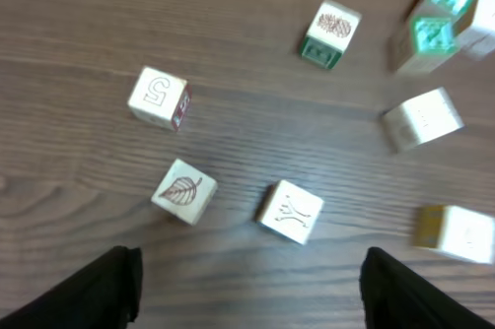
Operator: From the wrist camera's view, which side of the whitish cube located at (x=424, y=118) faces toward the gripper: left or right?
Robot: Left.
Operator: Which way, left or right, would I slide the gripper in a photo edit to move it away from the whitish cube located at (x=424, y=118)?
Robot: Left.
